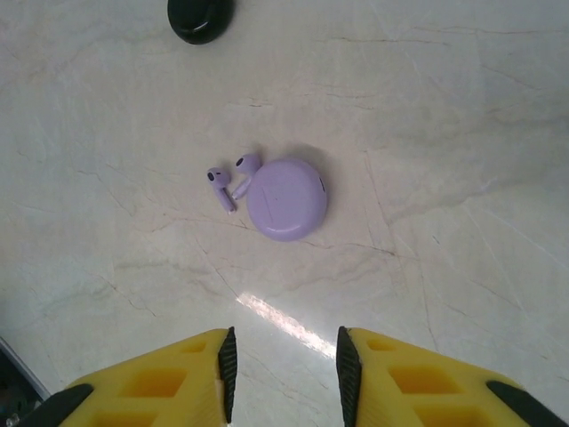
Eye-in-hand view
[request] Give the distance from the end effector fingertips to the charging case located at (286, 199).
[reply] 113 millimetres
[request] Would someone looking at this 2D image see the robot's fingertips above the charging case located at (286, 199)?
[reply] no
